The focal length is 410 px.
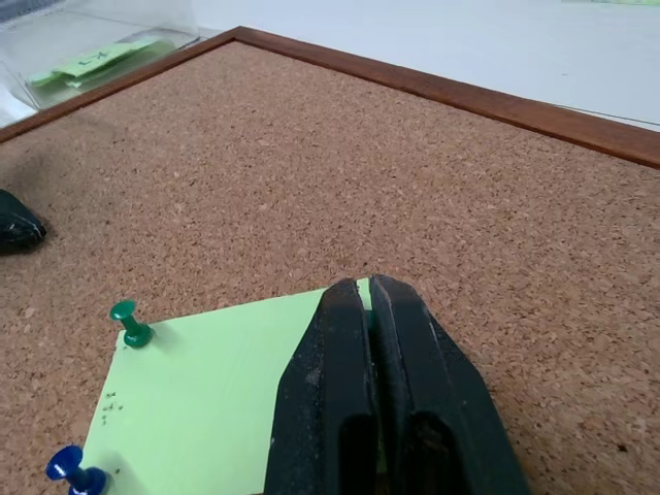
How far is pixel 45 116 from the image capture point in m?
0.250

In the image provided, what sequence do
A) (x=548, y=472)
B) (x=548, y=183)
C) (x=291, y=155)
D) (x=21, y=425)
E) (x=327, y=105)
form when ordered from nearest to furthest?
(x=548, y=472)
(x=21, y=425)
(x=548, y=183)
(x=291, y=155)
(x=327, y=105)

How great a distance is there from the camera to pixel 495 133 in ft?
0.529

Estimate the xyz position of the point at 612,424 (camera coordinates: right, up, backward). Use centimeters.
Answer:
(6.0, -3.7, -8.4)

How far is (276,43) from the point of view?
271mm

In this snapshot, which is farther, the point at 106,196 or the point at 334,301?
the point at 106,196

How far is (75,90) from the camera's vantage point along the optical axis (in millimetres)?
295

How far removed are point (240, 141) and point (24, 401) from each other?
5.01 inches

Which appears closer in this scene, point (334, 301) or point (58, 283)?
point (334, 301)

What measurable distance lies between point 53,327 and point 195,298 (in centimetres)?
4.7

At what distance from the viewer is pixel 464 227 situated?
12.8 centimetres

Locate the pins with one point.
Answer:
(128,322)

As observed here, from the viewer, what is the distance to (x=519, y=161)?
0.147 meters

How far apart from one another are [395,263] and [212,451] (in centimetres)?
6.9

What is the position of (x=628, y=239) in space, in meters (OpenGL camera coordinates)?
(0.087, 0.002, -0.115)

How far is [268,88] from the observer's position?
8.86 inches

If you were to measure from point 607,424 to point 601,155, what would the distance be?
9.9cm

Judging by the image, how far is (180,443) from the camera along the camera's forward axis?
0.310 ft
